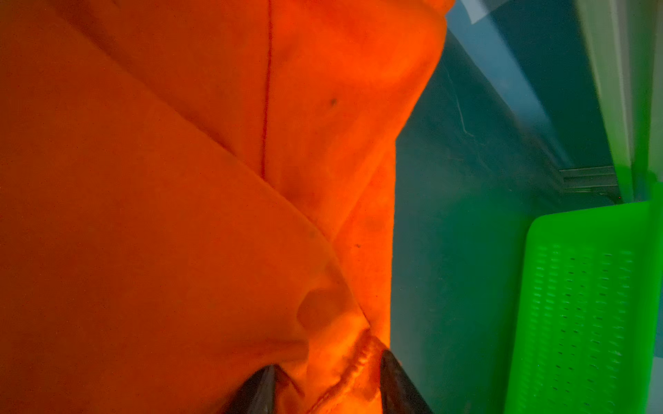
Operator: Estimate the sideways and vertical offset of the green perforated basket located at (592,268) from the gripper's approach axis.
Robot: Right by 10.3 inches / down by 2.4 inches
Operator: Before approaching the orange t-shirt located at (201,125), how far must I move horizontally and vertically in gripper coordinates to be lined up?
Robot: Left by 1.6 inches / up by 3.0 inches
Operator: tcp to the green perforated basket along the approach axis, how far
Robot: Roughly 4.5 inches
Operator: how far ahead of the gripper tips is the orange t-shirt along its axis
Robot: Roughly 0.7 inches
